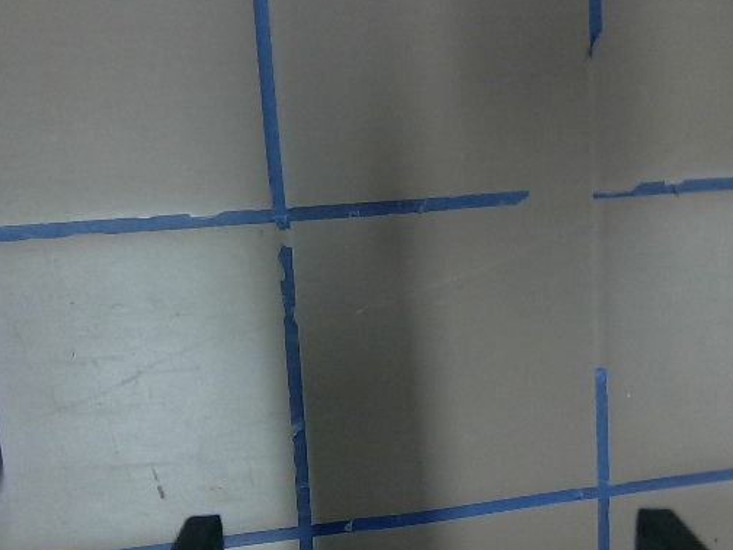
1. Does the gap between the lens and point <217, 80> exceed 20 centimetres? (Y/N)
Y
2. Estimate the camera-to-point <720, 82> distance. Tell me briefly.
Somewhere near 51.6 centimetres.
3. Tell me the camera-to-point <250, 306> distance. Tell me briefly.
I'd estimate 48.2 centimetres.
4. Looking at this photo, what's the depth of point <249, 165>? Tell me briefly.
Maybe 47.1 centimetres.
